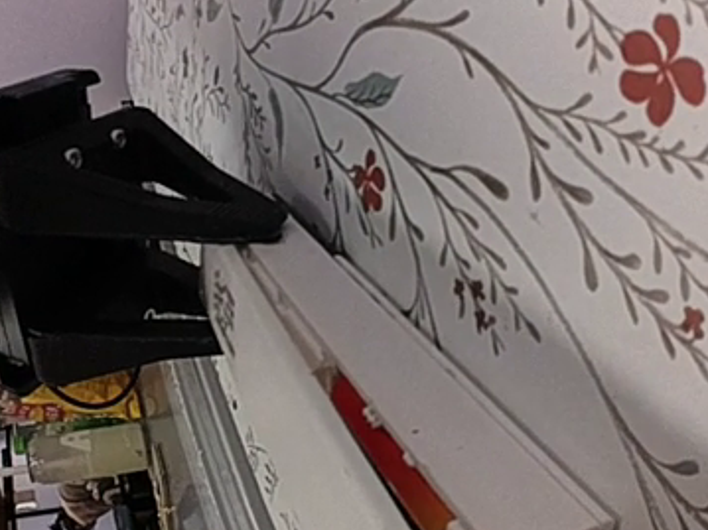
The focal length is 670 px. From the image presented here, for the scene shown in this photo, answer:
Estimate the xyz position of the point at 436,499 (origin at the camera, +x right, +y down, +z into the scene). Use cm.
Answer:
(1.2, 3.4, 9.2)

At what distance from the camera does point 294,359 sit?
12.8cm

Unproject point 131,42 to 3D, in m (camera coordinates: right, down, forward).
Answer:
(-0.223, -0.223, 0.624)

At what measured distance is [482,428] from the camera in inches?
4.20

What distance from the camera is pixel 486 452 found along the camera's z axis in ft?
0.333

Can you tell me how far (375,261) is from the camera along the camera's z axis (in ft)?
0.522

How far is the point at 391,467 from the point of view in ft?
0.333

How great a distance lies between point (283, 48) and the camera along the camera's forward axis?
205 mm

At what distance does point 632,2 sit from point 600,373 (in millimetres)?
52

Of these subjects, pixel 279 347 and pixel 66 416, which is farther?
pixel 66 416

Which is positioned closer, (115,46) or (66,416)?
(115,46)

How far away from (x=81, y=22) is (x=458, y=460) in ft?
2.363

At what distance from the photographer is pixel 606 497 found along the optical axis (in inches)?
3.63

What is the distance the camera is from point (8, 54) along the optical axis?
65.9 centimetres

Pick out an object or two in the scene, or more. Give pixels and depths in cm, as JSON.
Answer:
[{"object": "red battery", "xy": [391, 454], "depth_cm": 10.3}, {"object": "flat white cover", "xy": [326, 497], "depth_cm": 10.7}, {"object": "remote", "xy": [424, 398], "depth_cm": 11.3}]

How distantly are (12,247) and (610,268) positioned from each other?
0.167 m

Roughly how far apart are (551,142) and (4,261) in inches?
6.25

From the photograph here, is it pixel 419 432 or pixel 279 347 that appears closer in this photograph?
pixel 419 432
